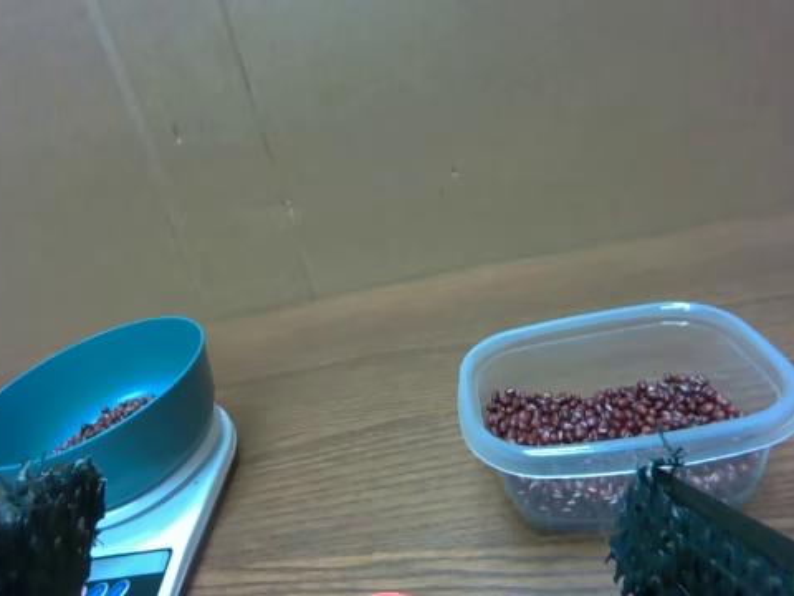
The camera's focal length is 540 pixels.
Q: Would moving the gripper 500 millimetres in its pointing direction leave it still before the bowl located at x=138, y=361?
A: No
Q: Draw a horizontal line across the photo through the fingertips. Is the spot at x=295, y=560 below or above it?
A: In the photo, the spot at x=295, y=560 is below the fingertips.
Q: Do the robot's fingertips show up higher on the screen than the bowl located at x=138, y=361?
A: No.
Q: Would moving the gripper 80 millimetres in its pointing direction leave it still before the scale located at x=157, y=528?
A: Yes
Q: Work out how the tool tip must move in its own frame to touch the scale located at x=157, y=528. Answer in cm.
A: You'd move 13.4 centimetres left, 20.4 centimetres down and 17.4 centimetres forward.
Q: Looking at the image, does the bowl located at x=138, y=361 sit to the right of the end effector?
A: No
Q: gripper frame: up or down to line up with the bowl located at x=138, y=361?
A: In the gripper frame, pointing straight at the bowl located at x=138, y=361 requires the gripper to move down.
